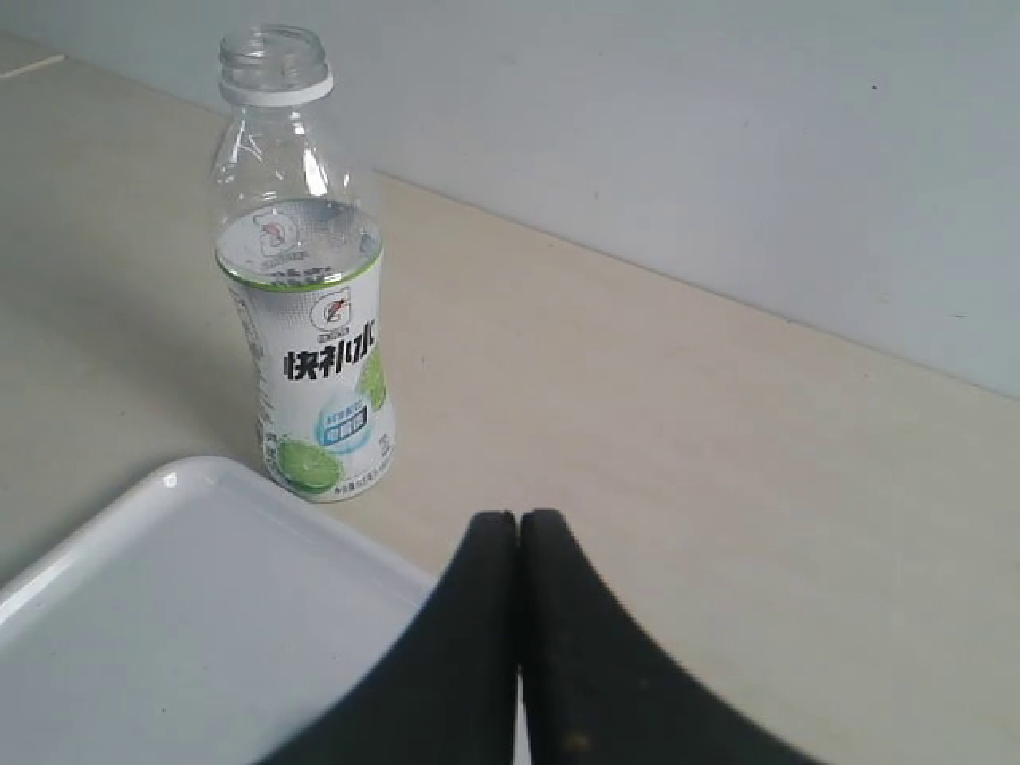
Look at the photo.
the bottle est. width (centimetres) ... 5.8
distance camera to the bottle (centimetres) ... 28.4
the label distance from lens (centimetres) ... 35.7
